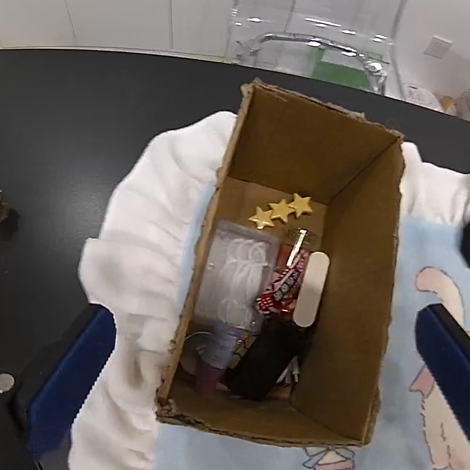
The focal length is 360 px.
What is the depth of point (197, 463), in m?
0.227
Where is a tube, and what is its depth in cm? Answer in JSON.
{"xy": [220, 351], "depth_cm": 23.9}
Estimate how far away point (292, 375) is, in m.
0.261
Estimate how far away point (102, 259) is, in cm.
27.1
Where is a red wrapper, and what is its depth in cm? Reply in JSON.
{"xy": [280, 286], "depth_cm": 26.6}
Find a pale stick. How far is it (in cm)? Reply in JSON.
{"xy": [309, 292], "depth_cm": 26.8}
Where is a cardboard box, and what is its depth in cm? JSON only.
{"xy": [365, 283], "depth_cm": 21.2}
